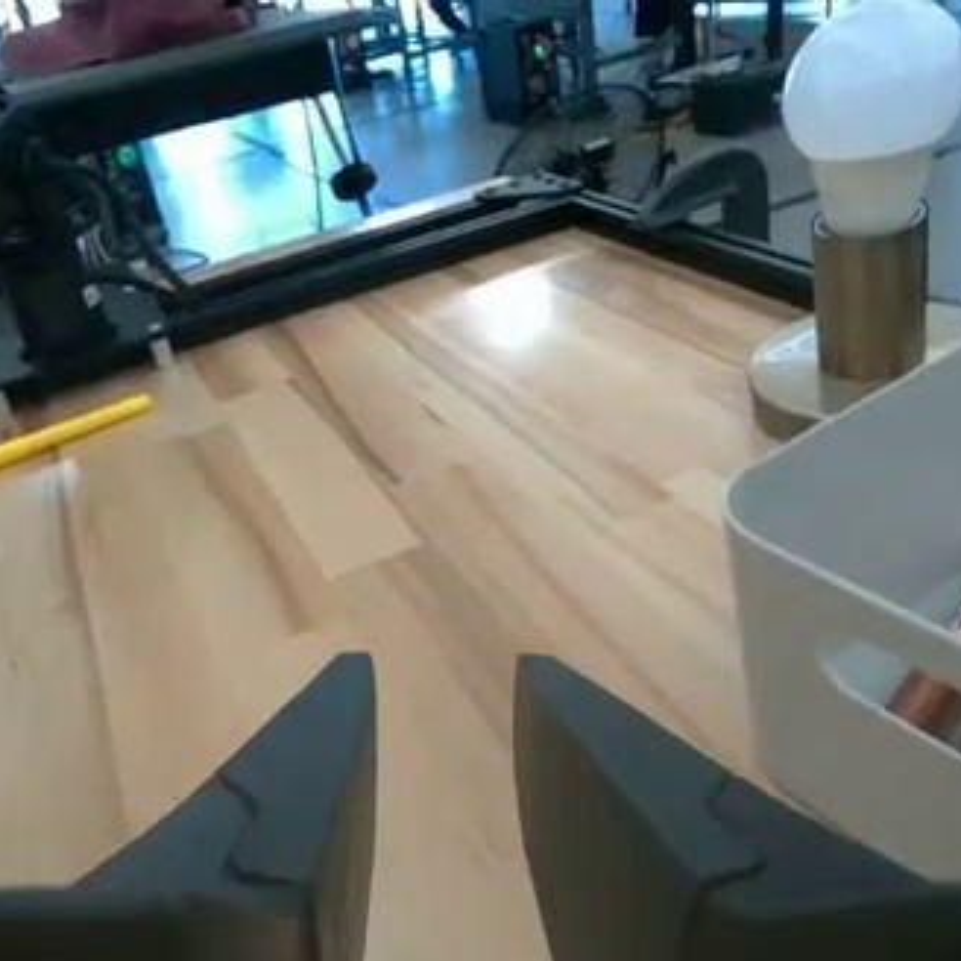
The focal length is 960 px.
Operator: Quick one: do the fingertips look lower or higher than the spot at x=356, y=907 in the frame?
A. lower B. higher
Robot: B.
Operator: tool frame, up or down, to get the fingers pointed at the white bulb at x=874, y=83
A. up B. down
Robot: A.
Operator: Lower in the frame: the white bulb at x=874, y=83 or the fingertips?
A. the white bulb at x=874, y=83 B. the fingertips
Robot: B.
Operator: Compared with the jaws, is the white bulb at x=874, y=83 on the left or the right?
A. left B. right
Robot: B.
